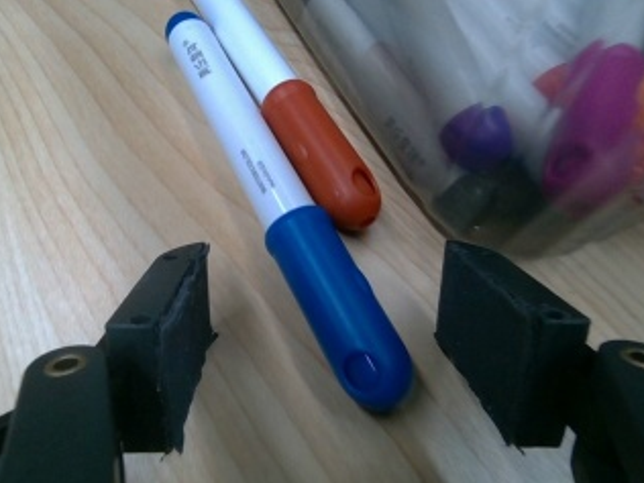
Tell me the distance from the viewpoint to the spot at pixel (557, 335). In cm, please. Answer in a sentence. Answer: The spot at pixel (557, 335) sits 6.6 centimetres from the camera.
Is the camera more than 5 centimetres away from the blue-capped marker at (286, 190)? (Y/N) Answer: Y
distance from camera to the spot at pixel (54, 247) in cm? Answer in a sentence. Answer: The distance from the camera to the spot at pixel (54, 247) is 11.2 centimetres.
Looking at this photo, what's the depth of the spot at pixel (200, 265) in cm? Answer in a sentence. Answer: Measured from the camera, the spot at pixel (200, 265) is 8.3 centimetres away.
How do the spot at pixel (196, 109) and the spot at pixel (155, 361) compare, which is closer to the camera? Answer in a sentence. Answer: Of the spot at pixel (155, 361) and the spot at pixel (196, 109), the one nearer the lens is the spot at pixel (155, 361).
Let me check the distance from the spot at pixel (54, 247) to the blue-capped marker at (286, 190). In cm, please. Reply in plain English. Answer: Straight-line distance, the spot at pixel (54, 247) to the blue-capped marker at (286, 190): 6.4 centimetres.
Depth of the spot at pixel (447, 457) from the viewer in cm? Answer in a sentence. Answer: From the look of it, the spot at pixel (447, 457) is 9.6 centimetres from the camera.
